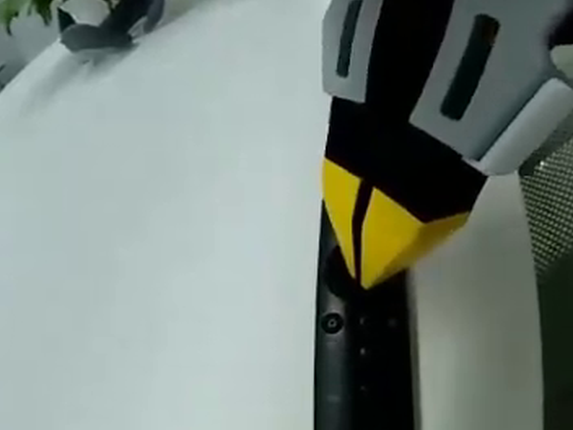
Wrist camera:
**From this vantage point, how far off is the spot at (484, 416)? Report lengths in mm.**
106

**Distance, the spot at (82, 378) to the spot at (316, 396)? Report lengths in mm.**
131

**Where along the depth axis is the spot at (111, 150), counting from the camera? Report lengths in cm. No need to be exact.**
26

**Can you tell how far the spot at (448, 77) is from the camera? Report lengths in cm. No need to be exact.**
7

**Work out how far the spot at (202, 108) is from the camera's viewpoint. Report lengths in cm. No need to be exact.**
26

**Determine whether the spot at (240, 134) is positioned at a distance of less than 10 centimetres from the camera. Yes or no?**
No.

